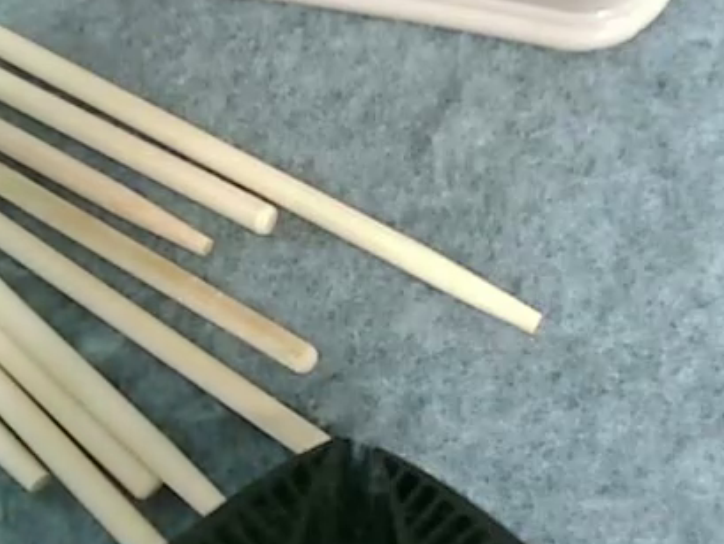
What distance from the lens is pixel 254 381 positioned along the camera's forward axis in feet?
0.464

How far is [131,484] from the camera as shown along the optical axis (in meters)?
0.138

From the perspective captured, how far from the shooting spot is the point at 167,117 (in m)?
0.152

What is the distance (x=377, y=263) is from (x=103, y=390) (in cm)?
5.3

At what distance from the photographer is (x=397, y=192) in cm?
14.5

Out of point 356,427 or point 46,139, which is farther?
point 46,139

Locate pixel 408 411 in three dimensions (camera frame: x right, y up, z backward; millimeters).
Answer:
(8, -24, -137)

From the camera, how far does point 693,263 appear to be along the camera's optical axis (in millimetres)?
135

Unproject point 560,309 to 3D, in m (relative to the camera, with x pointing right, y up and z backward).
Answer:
(0.034, -0.006, -0.137)

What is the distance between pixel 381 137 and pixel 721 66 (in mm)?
62

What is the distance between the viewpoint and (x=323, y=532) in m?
0.110

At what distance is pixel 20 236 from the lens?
0.498 feet

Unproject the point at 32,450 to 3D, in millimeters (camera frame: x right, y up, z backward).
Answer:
(-57, -31, -143)

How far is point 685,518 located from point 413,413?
0.157ft

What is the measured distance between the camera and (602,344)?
0.134 m

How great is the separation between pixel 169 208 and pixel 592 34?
0.272 ft

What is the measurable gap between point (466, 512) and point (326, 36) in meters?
0.093

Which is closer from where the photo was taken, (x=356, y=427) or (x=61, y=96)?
(x=356, y=427)

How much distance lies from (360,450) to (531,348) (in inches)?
1.35

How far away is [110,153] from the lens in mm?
153
